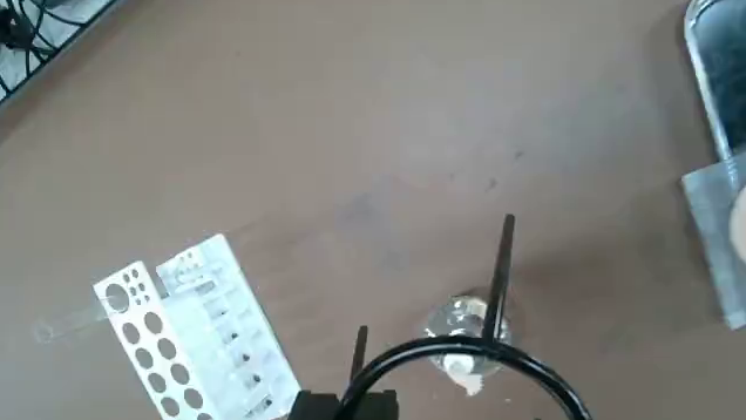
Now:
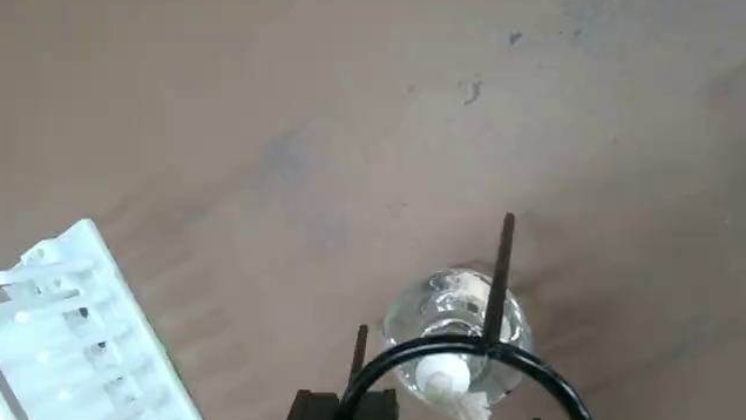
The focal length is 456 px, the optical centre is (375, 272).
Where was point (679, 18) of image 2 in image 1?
[620, 158]
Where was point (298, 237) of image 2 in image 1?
[369, 262]
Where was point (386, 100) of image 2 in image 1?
[434, 183]
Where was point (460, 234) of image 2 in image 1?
[475, 271]
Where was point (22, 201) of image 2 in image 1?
[174, 217]
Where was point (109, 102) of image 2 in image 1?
[243, 159]
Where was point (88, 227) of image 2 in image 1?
[221, 239]
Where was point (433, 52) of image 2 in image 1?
[467, 157]
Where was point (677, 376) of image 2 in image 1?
[600, 369]
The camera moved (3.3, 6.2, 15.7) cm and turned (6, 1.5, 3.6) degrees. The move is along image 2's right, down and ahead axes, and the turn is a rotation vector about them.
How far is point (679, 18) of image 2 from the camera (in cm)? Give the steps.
In image 1: (620, 158)
Lens distortion: small
Corrected for the turn = (620, 158) rotated by (-6, -1.5, -3.6) degrees = (594, 195)
Shift in y = 195 - 18 = 177 px
Pixels from centre = 195 - 272 = -77 px
Depth = (focal length × move down - pixels from centre × move ahead) / shift = (456 × 6.2 - (-77) × 15.7) / 177 = (2827.2 - (-1208.9)) / 177 = 4036.1 / 177 = 22.8 cm
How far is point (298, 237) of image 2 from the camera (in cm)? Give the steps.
In image 1: (369, 262)
Lens distortion: small
Corrected for the turn = (369, 262) rotated by (-6, -1.5, -3.6) degrees = (358, 311)
Shift in y = 311 - 237 = 74 px
Pixels from centre = 311 - 272 = 39 px
Depth = (focal length × move down - pixels from centre × move ahead) / shift = (456 × 6.2 - 39 × 15.7) / 74 = (2827.2 - 612.3) / 74 = 2214.9 / 74 = 29.9 cm
